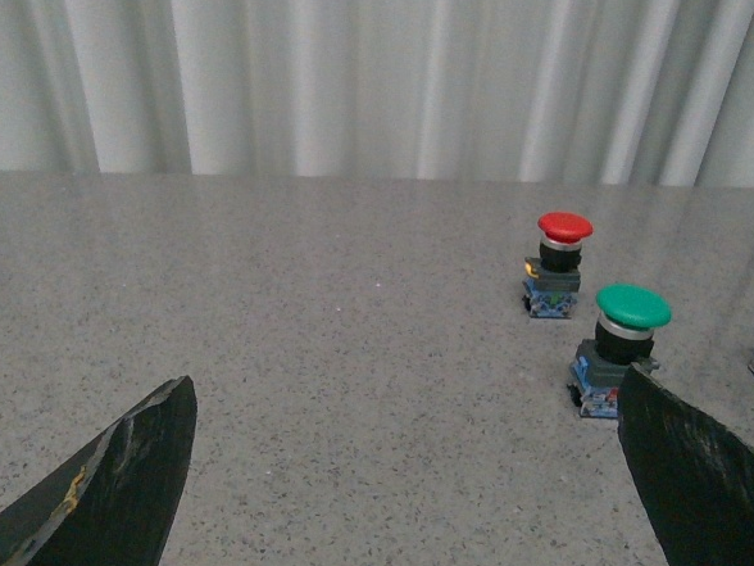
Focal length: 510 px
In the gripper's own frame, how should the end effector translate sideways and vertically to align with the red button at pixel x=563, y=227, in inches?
5.5 inches to the right / 3.2 inches down
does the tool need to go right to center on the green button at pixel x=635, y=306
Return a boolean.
True
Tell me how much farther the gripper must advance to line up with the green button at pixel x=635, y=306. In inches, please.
About 6.1 inches
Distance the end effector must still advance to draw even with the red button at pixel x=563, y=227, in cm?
About 25.2 centimeters
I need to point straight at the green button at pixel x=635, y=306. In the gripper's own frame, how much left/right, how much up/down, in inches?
5.7 inches to the right / 3.3 inches down
